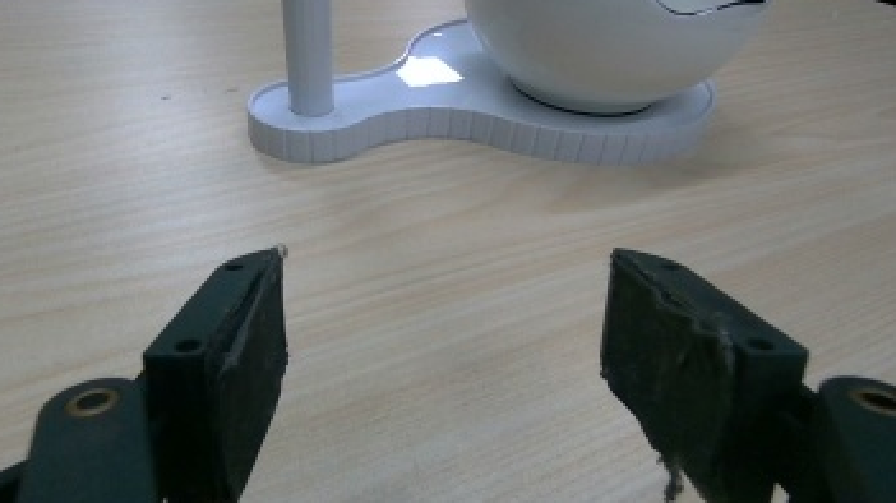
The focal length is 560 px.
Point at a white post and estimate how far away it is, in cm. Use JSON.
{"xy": [305, 77], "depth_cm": 23.7}
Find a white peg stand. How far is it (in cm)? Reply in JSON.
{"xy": [442, 95], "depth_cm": 26.7}
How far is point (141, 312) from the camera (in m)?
0.165
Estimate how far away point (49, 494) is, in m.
0.052
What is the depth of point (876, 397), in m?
0.065
